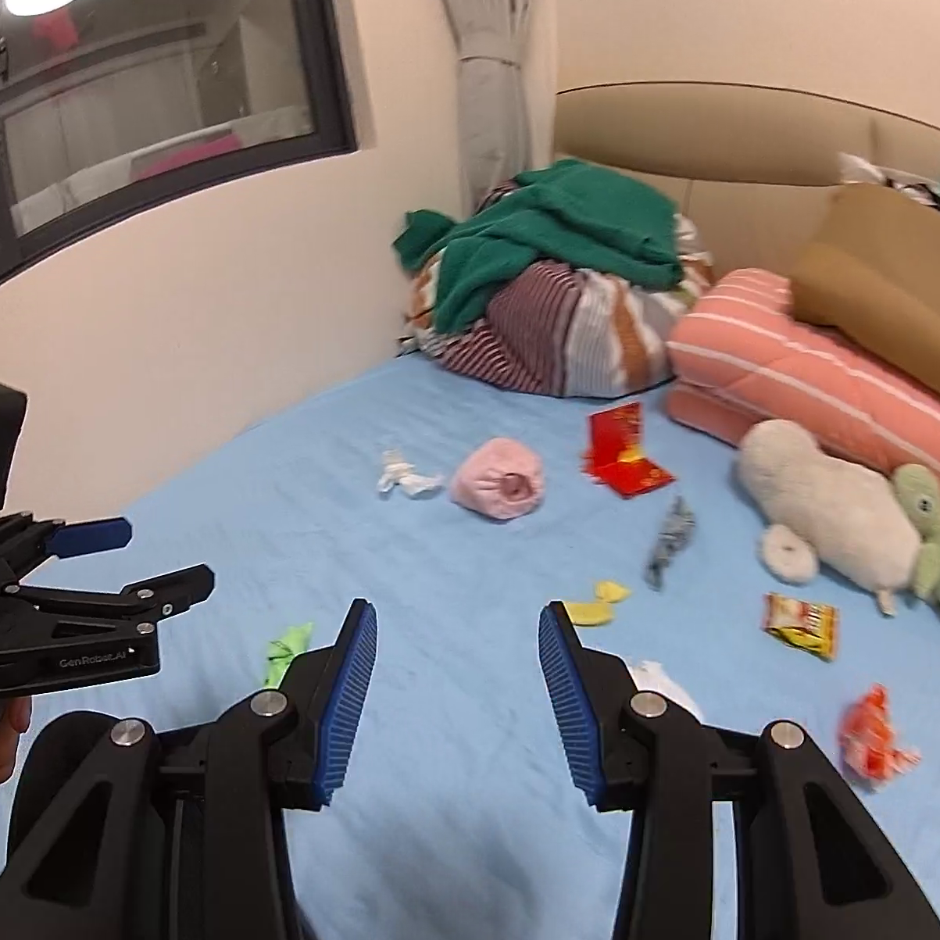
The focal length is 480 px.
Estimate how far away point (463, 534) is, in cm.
57.8
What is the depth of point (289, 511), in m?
0.663
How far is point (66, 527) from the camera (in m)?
0.199
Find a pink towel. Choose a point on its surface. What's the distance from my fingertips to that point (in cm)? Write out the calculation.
Where the fingertips would meet: at (460, 627), depth ≈ 12.9 cm
Pink towel: at (498, 483), depth ≈ 55.9 cm
Ahead = object depth − fingertip depth = 55.9 − 12.9 = 43.0 cm
Right of the fingertips ≈ 4.7 cm
Down from the fingertips ≈ -5.0 cm
Straight-line distance = √(ahead² + right² + down²) = √(43.0² + 4.7² + (-5.0)²) = 43.5 cm
